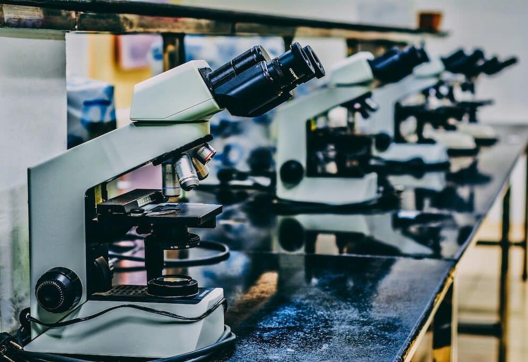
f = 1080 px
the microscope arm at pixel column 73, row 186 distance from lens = 1.154 meters
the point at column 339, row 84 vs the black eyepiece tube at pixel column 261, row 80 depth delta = 0.934 meters
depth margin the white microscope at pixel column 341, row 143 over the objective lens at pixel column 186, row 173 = 0.935 meters
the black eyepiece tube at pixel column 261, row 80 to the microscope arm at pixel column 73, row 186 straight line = 0.238 meters
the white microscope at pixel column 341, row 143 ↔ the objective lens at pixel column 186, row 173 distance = 0.965 meters
